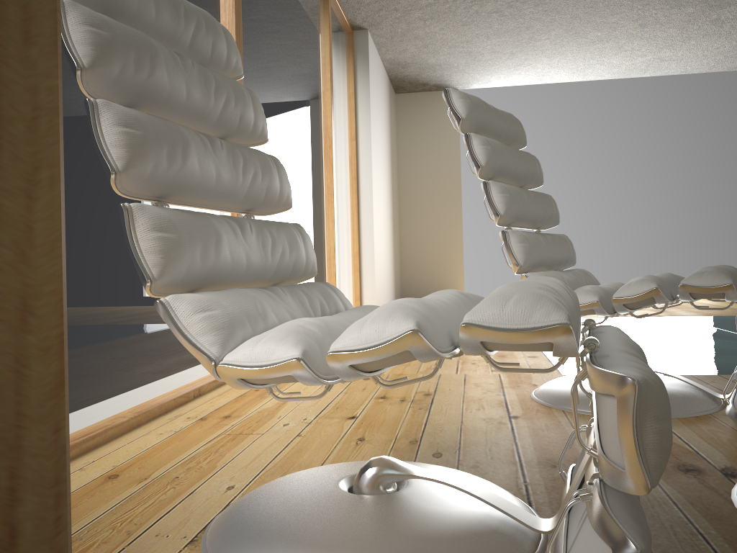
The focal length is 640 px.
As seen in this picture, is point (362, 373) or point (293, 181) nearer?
point (362, 373)

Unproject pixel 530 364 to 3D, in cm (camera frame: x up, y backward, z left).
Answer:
(-44, -262, -66)

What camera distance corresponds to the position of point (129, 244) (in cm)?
86

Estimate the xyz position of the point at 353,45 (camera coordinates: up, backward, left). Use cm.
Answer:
(181, -545, 13)

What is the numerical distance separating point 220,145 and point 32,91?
77 cm

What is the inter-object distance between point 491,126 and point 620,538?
1.61 m

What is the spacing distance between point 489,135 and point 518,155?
0.12m

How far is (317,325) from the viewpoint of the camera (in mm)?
901

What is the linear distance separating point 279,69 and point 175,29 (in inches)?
85.8

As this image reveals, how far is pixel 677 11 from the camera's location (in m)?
5.26

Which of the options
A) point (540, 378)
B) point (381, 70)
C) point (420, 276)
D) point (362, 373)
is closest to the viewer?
point (362, 373)

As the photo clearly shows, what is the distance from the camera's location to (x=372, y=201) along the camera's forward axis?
17.9 feet

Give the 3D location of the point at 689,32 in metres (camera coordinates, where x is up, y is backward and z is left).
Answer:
(2.03, -5.76, -2.90)

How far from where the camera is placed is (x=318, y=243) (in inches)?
159

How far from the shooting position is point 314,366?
81 centimetres

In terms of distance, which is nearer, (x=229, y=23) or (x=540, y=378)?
(x=540, y=378)

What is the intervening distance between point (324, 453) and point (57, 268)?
1.17m

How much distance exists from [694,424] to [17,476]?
5.40ft

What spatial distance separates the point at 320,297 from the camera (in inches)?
46.5

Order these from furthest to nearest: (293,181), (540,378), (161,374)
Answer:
1. (293,181)
2. (540,378)
3. (161,374)

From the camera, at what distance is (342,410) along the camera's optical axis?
1.88 meters

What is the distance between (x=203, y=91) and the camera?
3.78ft

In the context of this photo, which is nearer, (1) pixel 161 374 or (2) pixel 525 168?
(1) pixel 161 374
